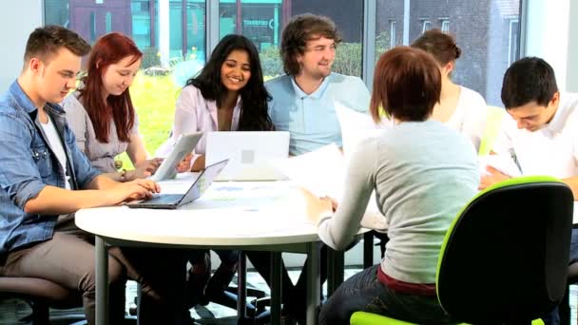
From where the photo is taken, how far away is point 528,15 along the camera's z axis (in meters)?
5.35

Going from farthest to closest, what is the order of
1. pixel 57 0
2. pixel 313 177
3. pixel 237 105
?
1. pixel 57 0
2. pixel 237 105
3. pixel 313 177

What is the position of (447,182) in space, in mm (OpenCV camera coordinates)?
(392, 51, 2094)

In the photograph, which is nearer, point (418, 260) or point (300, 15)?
point (418, 260)

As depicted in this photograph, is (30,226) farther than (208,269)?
No

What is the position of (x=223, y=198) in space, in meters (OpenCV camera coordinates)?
(-0.23, 0.13, 2.99)

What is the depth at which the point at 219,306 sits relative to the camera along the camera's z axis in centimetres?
414

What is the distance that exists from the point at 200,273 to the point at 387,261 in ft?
5.85

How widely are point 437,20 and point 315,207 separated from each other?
3.04 meters

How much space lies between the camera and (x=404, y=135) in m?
2.10

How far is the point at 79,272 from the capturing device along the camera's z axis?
260cm

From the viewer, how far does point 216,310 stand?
13.3 ft

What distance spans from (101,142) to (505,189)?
6.78ft

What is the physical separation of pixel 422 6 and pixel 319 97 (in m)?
1.63

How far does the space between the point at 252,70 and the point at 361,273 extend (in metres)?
1.59

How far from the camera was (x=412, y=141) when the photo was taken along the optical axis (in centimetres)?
209

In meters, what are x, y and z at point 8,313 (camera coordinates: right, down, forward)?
(-1.27, 0.68, 3.82)

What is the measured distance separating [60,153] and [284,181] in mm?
902

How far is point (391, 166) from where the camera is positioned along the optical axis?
2.08 meters

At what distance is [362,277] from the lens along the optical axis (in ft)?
7.48

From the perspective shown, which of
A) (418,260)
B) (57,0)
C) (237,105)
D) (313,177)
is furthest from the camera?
(57,0)

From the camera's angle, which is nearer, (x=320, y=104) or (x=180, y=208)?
(x=180, y=208)

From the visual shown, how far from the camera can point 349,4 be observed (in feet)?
16.5
